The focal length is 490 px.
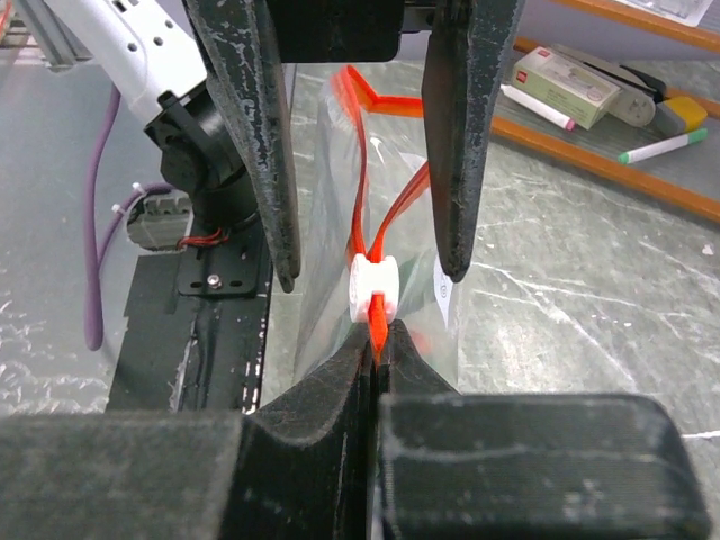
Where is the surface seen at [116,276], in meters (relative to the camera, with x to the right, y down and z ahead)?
(-0.223, 0.006, 0.468)

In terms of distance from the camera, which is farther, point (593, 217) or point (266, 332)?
point (593, 217)

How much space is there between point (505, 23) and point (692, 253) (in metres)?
0.47

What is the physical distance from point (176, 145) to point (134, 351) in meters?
0.17

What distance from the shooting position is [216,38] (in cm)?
10.2

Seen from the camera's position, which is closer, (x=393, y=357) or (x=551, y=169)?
(x=393, y=357)

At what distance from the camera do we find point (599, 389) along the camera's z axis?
1.279ft

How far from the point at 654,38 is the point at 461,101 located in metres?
0.68

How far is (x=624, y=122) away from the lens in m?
0.54

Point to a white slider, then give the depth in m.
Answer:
(372, 291), 0.130 m

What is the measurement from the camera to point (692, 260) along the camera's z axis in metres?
0.46

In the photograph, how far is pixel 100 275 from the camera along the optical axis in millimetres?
469

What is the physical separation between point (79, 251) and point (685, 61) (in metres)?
0.78

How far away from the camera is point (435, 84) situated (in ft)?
0.42

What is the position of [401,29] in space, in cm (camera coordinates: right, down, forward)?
(1.3, -7.5, 15.0)

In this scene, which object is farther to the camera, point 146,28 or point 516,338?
point 516,338

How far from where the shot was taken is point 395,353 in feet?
0.36

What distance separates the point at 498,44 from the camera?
0.343 ft
